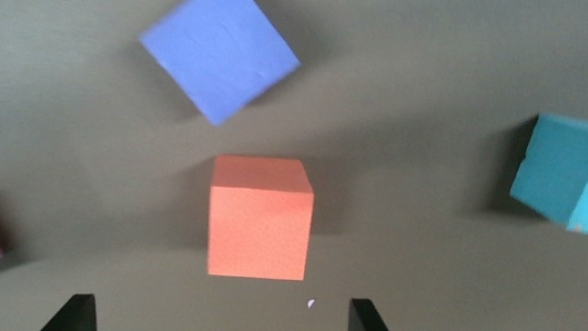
When the orange block located at column 260, row 217 is moved to the purple block located at column 221, row 44, is the motion up or down in the image?

Up

Is your hand currently to the left of the orange block located at column 260, row 217? Reply YES or NO.

YES

